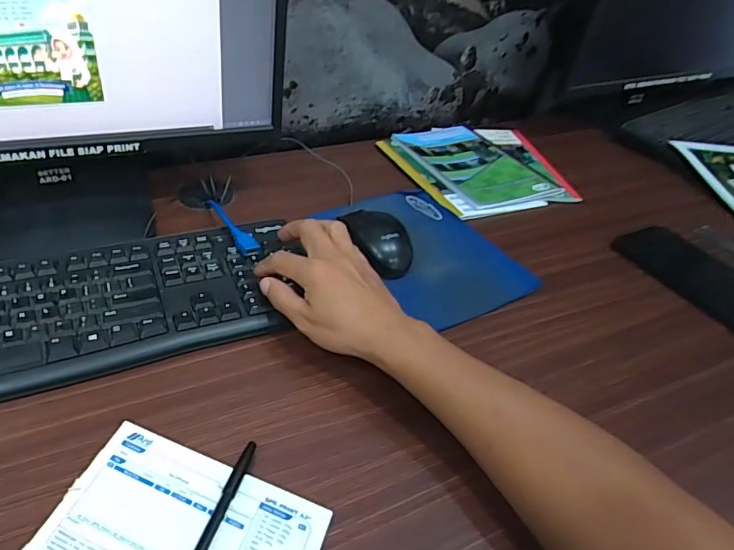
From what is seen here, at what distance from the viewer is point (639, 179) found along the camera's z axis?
2.733 ft

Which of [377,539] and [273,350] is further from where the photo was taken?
[273,350]

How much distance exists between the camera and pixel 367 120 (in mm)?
792

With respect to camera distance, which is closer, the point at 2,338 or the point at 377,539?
the point at 377,539

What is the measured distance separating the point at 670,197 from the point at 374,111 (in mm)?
443

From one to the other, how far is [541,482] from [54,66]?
512 mm

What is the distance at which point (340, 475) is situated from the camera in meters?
0.347

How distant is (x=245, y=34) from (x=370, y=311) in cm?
31.0

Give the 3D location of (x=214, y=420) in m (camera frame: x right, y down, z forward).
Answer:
(-0.115, 0.109, 0.359)

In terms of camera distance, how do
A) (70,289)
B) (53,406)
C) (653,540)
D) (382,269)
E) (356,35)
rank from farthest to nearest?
(356,35) > (382,269) > (70,289) > (53,406) > (653,540)

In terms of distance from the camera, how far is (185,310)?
1.364ft

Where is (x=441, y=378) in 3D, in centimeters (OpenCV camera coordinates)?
(4.9, 7.2, 35.5)

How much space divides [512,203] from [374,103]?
267 millimetres

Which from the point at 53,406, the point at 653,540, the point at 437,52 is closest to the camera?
the point at 653,540

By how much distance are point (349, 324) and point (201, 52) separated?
0.315 m

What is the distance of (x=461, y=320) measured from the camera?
0.491 m

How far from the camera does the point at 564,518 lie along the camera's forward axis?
0.314 m

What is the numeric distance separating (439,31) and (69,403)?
2.267 feet

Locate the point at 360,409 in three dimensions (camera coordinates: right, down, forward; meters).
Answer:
(-0.007, 0.107, 0.394)

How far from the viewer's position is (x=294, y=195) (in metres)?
0.613

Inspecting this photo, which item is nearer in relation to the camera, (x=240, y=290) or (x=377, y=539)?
(x=377, y=539)

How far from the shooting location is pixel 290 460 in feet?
1.131

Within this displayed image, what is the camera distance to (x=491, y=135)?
84.1 centimetres
